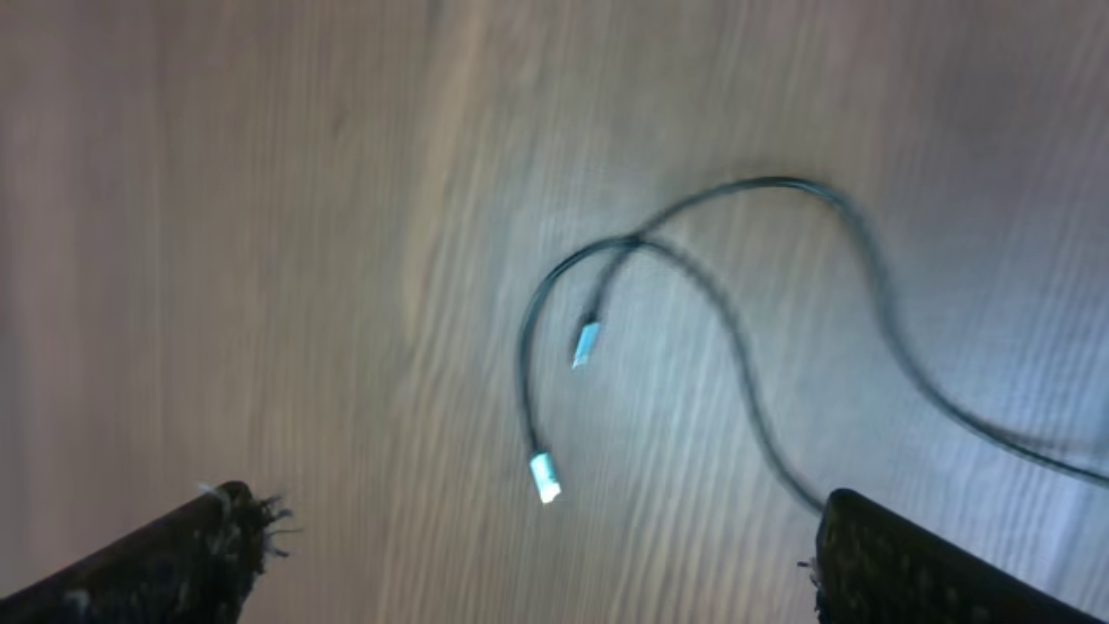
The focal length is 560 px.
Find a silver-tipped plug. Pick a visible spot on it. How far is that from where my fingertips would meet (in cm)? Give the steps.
Where the fingertips would meet: pixel (548, 516), depth ~ 9.5 cm
Silver-tipped plug: pixel (544, 475), depth ~ 35.2 cm
Forward = object depth - fingertip depth = 35.2 - 9.5 = 25.7 cm
Right of the fingertips ~ -0.3 cm
Down from the fingertips ~ 6.9 cm
Straight-line distance = sqrt(forward**2 + right**2 + down**2) = sqrt(25.7**2 + (-0.3)**2 + 6.9**2) = 26.6 cm
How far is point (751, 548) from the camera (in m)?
0.327
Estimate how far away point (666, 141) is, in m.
0.299
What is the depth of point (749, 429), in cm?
31.4
